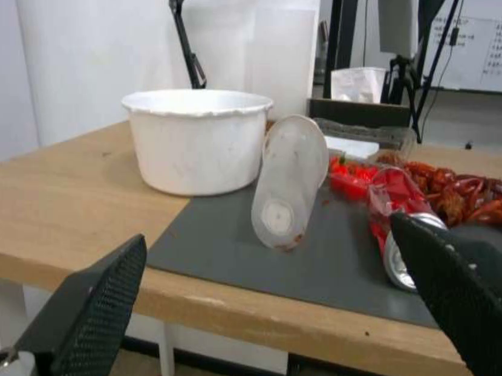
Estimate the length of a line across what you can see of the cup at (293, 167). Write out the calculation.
Actual size ≈ 14.7 cm
Opposite edges: (277, 247), (304, 116)
Apparent size = √((304 - 277)² + (247 - 116)²) = 134 px
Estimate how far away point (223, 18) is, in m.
0.796
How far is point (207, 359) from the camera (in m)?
1.165
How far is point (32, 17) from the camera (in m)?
0.903
